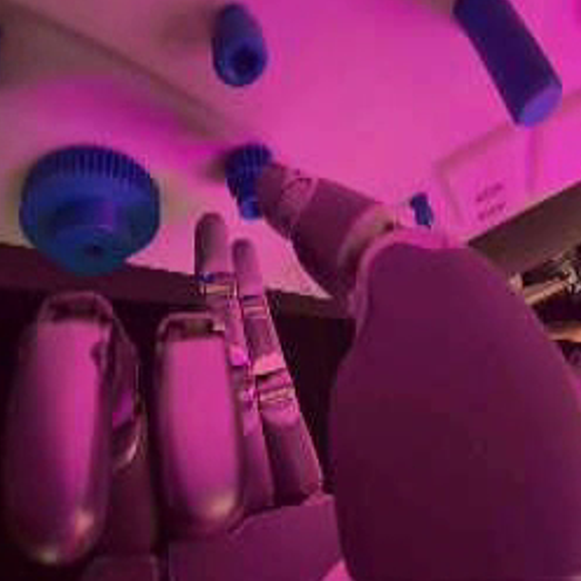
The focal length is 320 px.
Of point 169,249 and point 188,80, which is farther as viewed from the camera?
point 169,249

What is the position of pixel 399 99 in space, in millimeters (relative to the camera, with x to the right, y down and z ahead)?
(43, -63, 115)

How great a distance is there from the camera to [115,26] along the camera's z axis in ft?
0.209

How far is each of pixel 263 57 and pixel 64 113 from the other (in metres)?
0.070

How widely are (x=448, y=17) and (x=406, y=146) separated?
2.75 inches

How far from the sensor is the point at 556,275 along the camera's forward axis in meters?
1.201

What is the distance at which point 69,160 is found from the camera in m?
0.098

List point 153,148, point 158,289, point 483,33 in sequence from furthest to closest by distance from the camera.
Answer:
point 158,289, point 153,148, point 483,33

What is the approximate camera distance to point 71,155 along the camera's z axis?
9.8 centimetres

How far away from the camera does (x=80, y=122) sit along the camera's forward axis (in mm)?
91

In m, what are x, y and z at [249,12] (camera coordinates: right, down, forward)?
(-0.012, -0.056, 0.069)

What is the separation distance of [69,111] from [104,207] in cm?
3.2

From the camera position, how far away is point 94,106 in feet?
0.287

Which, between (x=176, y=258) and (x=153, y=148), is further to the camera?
(x=176, y=258)

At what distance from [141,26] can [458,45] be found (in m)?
0.101

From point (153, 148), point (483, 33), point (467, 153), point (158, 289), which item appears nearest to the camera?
point (483, 33)

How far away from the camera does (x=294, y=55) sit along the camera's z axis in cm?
8.7

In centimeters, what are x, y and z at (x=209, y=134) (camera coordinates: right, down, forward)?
(-3.1, -4.7, 11.3)

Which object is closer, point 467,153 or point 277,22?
point 277,22

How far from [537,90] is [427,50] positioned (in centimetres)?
4.6

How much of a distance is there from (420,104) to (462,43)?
0.031 meters

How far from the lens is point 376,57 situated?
0.093 m

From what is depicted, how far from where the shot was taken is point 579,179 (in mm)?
213
